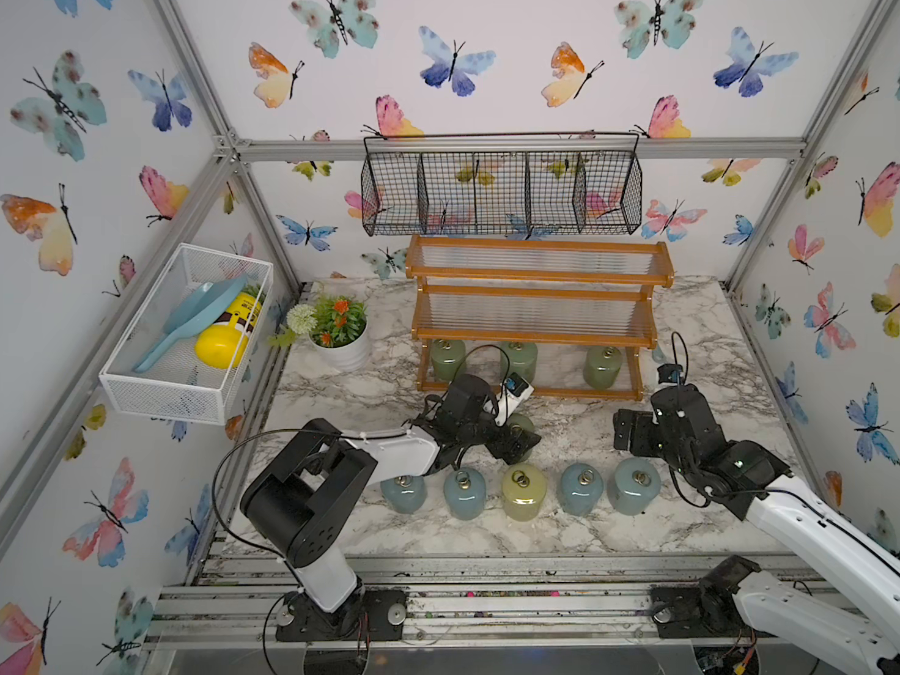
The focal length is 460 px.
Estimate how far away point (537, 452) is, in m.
0.938
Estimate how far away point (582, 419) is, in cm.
99.0
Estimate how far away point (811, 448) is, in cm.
99.3
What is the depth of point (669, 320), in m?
1.164
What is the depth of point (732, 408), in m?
1.003
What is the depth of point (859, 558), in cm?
45.5
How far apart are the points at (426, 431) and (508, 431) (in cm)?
17.0
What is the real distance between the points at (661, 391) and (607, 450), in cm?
33.7
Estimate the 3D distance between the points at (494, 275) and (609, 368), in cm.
33.0
